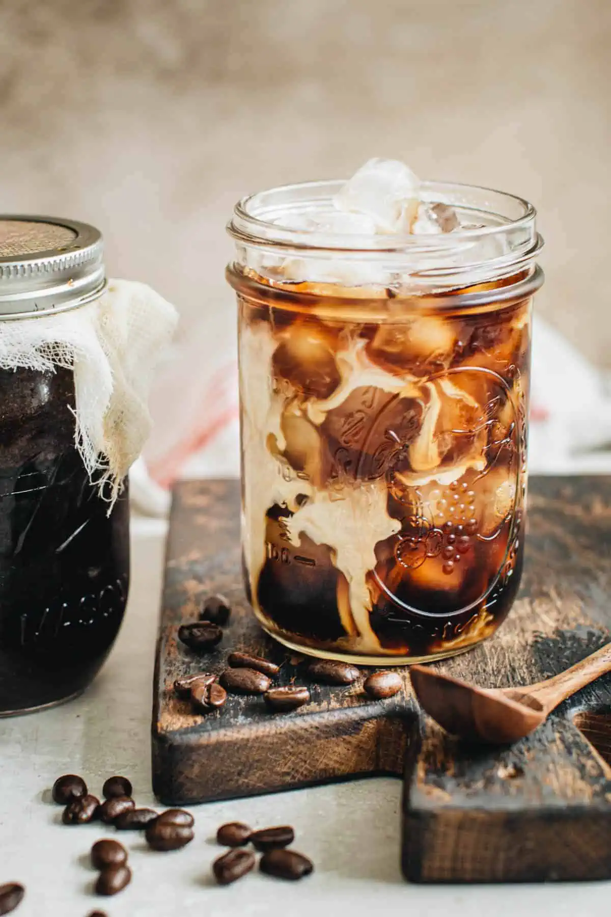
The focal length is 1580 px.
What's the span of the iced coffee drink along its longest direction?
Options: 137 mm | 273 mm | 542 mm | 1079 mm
137 mm
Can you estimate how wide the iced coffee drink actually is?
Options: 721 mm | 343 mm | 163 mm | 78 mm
78 mm
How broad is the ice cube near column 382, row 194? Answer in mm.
21 mm.
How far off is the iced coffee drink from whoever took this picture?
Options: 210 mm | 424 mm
424 mm
